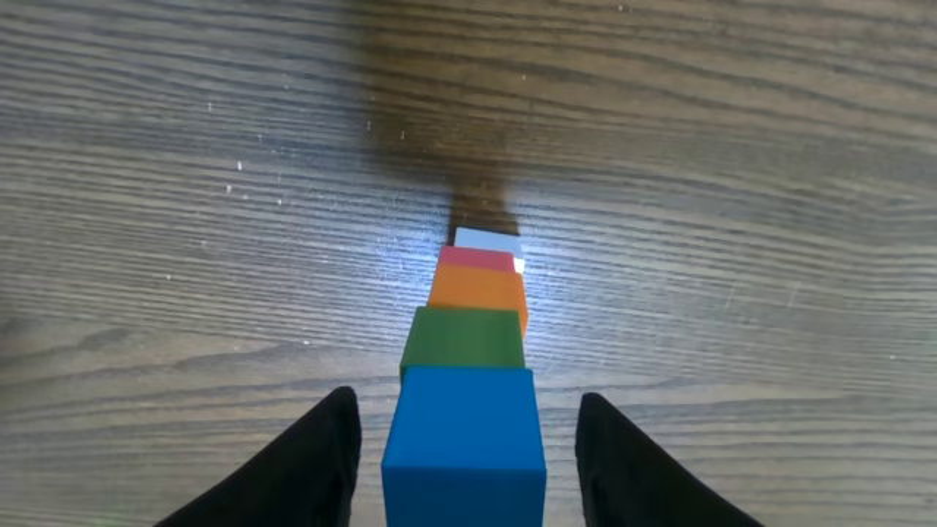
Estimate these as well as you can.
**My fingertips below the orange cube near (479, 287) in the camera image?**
yes

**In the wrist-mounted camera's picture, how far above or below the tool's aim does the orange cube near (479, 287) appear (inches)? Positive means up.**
+0.3

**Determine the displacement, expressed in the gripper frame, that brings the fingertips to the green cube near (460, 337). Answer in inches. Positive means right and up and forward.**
[-0.1, +0.4, +0.5]

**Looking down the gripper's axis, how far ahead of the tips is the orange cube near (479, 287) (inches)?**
1.6

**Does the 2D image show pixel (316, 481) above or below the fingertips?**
below

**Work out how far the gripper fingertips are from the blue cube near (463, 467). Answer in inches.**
1.1

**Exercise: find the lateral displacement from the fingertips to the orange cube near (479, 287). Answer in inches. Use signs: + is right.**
+0.1

